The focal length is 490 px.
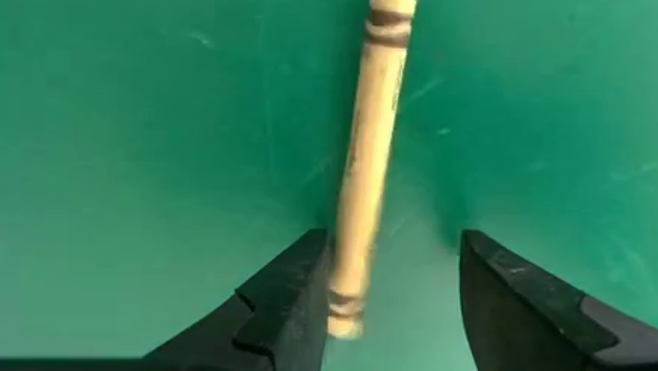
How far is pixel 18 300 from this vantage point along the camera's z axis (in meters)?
0.128

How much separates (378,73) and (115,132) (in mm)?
60

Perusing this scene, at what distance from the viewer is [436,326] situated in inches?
4.74

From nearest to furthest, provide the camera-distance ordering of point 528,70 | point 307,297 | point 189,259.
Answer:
1. point 307,297
2. point 528,70
3. point 189,259

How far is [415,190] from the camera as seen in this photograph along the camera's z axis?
0.110 metres

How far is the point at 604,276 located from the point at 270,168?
82 millimetres

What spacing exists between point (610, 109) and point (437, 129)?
37 mm

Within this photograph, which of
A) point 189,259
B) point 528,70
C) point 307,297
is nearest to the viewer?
point 307,297

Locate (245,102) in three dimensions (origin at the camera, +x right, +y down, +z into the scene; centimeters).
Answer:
(-1.8, -1.8, 10.7)

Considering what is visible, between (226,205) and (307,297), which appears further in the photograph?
(226,205)

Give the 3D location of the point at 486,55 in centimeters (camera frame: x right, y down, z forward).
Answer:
(3.3, -2.7, 9.9)

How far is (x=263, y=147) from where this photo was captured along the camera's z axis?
110 mm

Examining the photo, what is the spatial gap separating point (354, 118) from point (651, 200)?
69 mm

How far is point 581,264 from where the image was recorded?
112 mm

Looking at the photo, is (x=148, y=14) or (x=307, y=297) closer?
(x=307, y=297)

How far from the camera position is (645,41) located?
0.096m

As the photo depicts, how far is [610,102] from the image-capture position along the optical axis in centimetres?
10.0

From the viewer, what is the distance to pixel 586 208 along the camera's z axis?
0.108 meters

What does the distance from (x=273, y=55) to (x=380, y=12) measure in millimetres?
24

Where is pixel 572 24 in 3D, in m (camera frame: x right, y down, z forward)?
(0.049, -0.033, 0.096)

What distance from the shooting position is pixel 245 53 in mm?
104

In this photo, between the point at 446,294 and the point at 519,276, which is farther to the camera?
the point at 446,294
